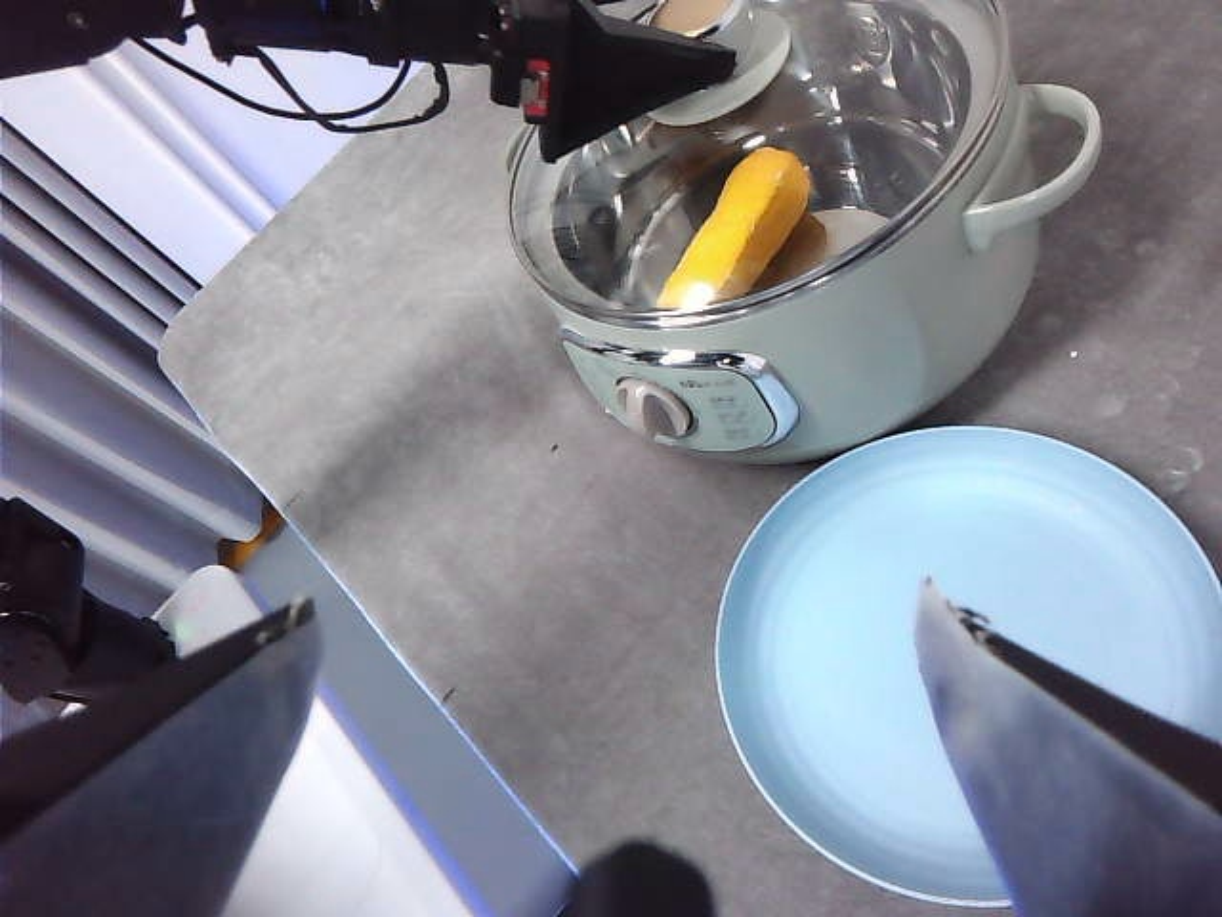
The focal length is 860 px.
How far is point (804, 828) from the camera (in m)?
0.063
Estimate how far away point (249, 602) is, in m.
0.590
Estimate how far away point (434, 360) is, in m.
0.627
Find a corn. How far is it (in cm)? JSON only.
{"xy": [743, 228], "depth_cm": 44.1}
